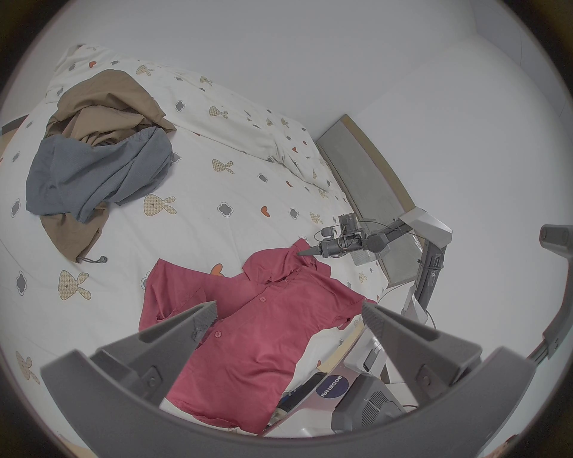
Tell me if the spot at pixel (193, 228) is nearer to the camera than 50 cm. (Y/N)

Y

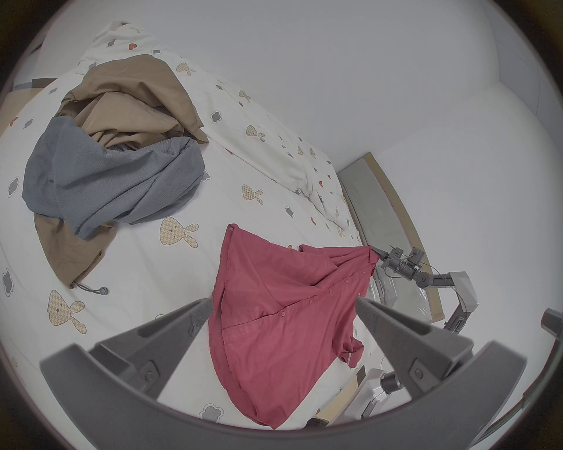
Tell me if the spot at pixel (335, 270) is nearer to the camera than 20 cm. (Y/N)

N

